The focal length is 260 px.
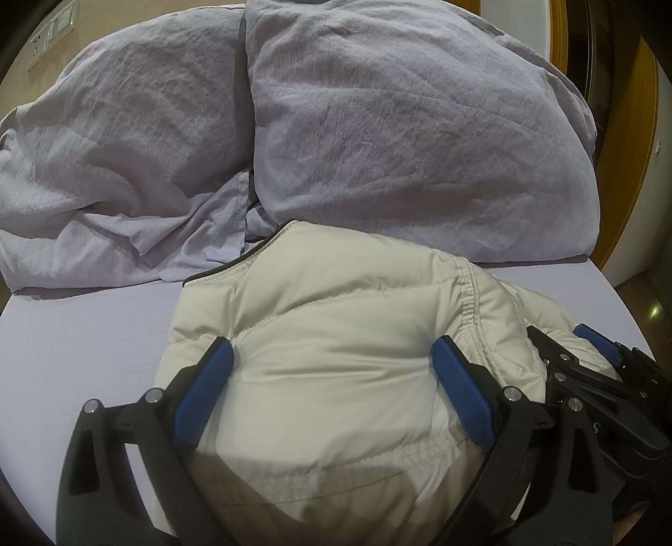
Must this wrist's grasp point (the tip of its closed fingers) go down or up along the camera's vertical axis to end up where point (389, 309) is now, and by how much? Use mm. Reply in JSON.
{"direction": "up", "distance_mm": 20}

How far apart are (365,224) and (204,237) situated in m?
0.170

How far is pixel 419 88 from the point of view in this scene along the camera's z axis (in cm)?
16.7

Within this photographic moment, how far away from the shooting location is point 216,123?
21.9 centimetres

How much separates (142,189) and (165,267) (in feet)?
0.300

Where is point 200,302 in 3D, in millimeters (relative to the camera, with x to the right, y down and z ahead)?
(-69, 14, 121)

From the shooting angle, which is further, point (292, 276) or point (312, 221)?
point (312, 221)

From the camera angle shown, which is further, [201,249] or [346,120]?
[201,249]

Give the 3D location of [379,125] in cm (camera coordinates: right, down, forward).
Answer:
(3.7, -12.3, 18.8)

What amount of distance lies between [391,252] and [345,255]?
0.023 metres

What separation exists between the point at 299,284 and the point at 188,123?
22.2 centimetres

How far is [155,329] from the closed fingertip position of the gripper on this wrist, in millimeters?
150

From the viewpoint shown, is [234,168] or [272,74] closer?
[272,74]

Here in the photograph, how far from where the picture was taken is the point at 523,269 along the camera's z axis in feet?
0.867

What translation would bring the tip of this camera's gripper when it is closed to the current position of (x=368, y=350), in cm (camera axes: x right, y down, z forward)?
(1.4, -0.4, -2.9)

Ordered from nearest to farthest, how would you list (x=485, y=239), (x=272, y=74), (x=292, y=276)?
(x=292, y=276) < (x=272, y=74) < (x=485, y=239)

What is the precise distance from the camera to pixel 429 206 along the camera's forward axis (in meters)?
0.225

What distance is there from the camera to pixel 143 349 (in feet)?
0.511

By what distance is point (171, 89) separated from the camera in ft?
0.559

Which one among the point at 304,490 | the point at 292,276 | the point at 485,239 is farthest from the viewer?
the point at 485,239

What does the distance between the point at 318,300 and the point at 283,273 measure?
0.068 ft

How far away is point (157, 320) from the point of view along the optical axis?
17.6cm

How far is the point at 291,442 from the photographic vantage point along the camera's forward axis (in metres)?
0.080

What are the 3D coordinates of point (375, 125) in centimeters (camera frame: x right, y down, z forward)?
(3.4, -12.3, 18.9)

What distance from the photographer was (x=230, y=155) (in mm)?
252

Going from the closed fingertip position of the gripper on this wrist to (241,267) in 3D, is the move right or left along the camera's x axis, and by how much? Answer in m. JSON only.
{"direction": "left", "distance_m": 0.049}

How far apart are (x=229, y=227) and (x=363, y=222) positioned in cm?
14.7
